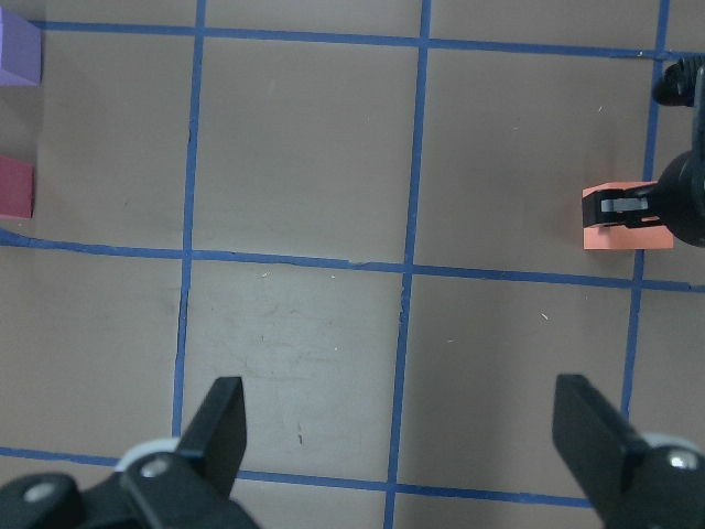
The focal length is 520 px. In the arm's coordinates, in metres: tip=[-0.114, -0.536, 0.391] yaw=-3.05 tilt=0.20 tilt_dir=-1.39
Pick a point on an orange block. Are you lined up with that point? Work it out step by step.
Orange block: pixel (615, 237)
Spot straight below the gripper: (388, 294)
Error right in the picture ~ 0.214 m
Error up in the picture ~ 0.057 m
Picture right, in the arm's axes = (cos(yaw), sin(yaw)) = (cos(-3.05), sin(-3.05)) = (-0.996, -0.091)
Picture up, in the arm's axes = (-sin(yaw), cos(yaw)) = (0.091, -0.996)
Move = error right * picture right + error up * picture up = 0.214 * (-0.996, -0.091) + 0.057 * (0.091, -0.996) = (-0.208, -0.076) m
Target = tip + move = (-0.114, -0.536) + (-0.208, -0.076) = (-0.322, -0.612) m
Length of the move = sqrt((-0.208)**2 + (-0.076)**2) = 0.221 m
Lined up (within 0.02 m)? 0.221 >= 0.02, so no
